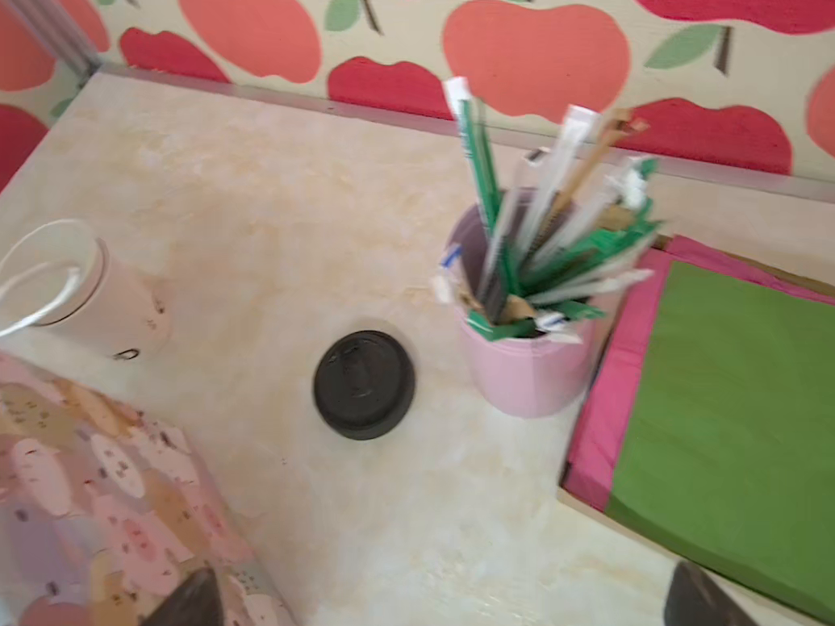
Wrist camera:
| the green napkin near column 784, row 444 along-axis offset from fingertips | 8.9 in. |
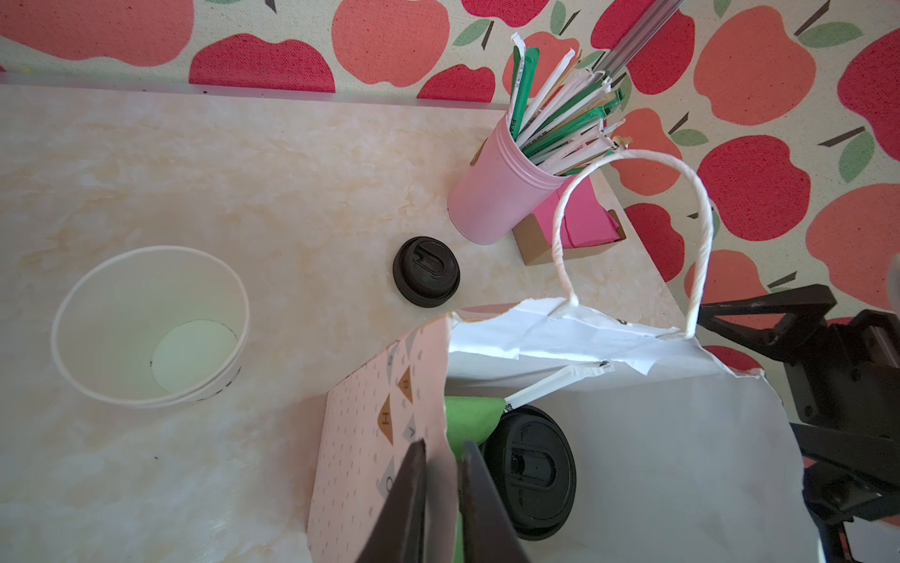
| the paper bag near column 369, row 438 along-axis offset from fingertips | 1.4 in. |
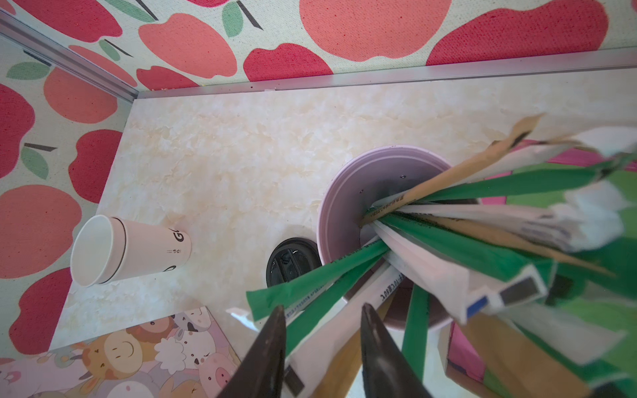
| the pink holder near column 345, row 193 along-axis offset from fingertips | 3.8 in. |
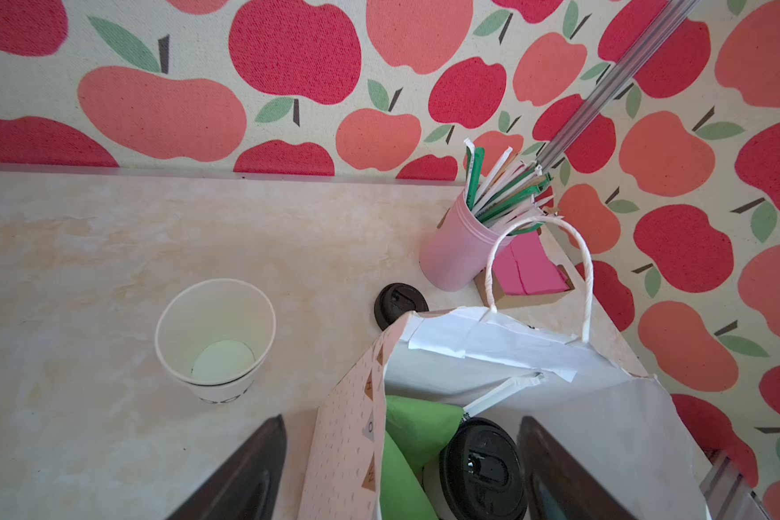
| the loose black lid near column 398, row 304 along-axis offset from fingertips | 12.7 in. |
